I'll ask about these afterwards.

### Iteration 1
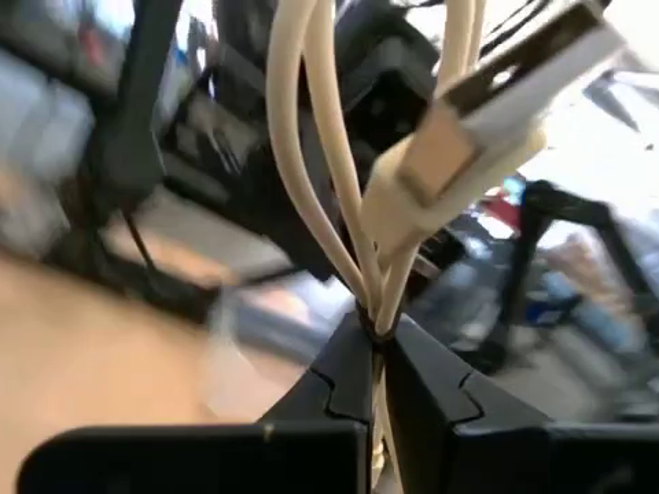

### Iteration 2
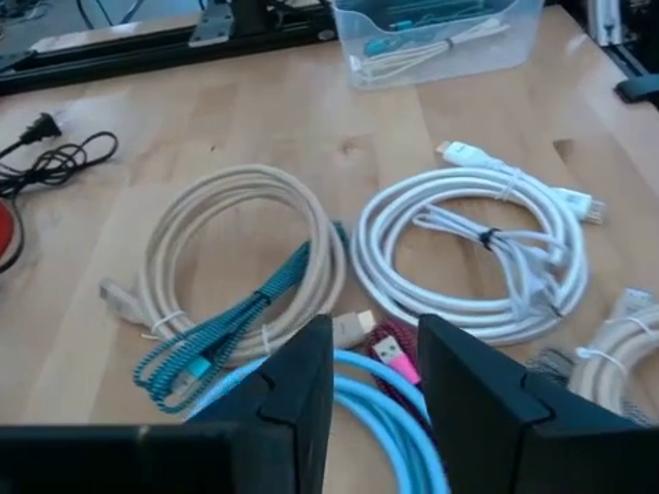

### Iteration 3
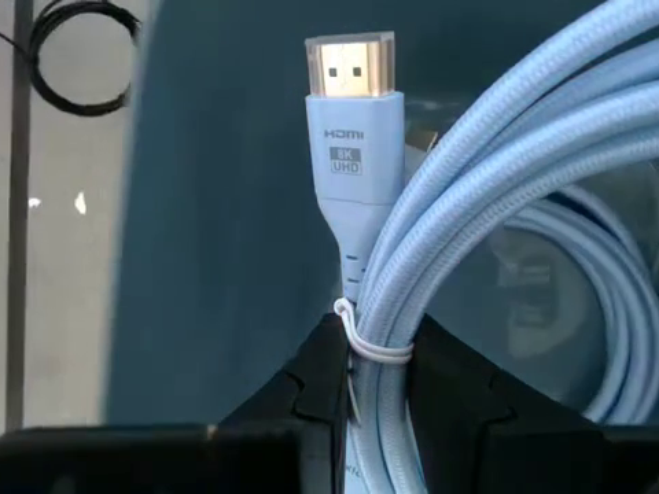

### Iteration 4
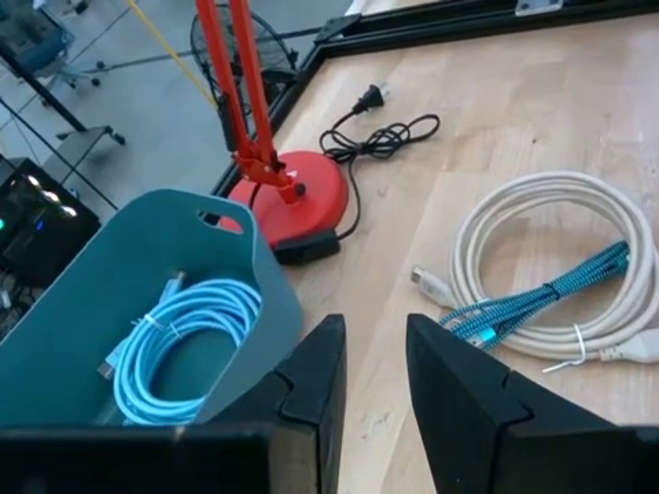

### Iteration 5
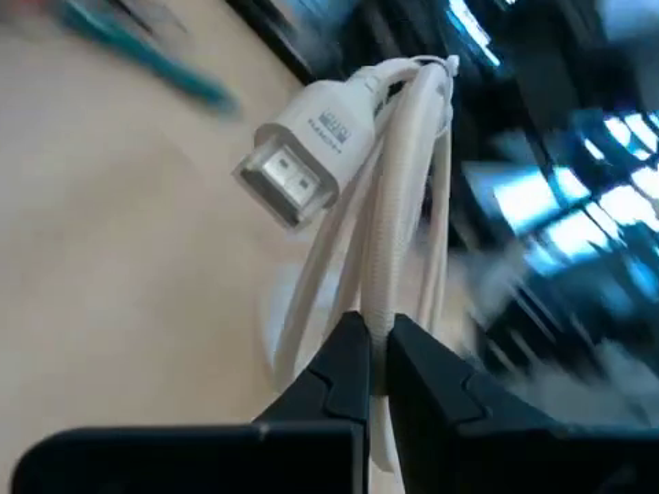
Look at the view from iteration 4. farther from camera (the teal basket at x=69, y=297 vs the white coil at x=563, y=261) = The teal basket
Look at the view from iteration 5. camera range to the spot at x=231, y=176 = 40 cm
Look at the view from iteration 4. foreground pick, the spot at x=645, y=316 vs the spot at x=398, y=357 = The spot at x=645, y=316
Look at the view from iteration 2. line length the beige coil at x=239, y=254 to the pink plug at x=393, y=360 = 15 cm
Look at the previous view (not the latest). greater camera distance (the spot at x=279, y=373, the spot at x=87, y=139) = The spot at x=87, y=139
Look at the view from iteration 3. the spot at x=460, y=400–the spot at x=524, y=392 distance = 1 cm
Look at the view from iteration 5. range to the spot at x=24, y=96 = 30 cm
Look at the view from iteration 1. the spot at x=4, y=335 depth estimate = 39 cm
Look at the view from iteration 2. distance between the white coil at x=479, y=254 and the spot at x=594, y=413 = 24 cm
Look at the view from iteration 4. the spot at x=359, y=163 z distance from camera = 51 cm
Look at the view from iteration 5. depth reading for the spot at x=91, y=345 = 25 cm
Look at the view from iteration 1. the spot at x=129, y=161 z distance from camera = 47 cm
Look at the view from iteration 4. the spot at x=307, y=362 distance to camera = 8 cm
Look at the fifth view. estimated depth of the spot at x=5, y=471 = 20 cm
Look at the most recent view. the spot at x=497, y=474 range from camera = 5 cm
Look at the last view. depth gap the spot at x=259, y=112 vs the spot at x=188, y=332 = 20 cm
